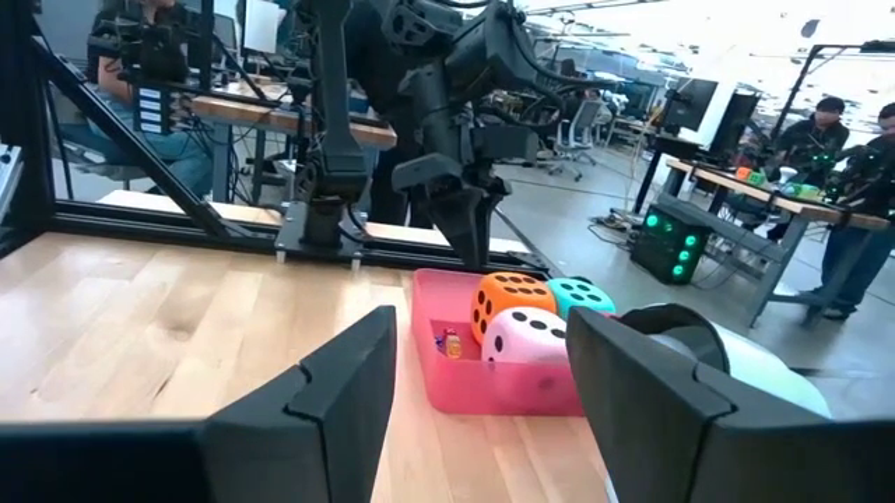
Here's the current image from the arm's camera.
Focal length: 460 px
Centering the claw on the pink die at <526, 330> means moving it 6.8 cm right and 17.8 cm down.
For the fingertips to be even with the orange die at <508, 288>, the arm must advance 38.5 cm.
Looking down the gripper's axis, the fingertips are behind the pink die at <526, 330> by 29.5 cm.
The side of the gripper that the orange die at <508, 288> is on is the right.
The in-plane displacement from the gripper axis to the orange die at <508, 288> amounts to 6.2 cm right and 17.6 cm down.
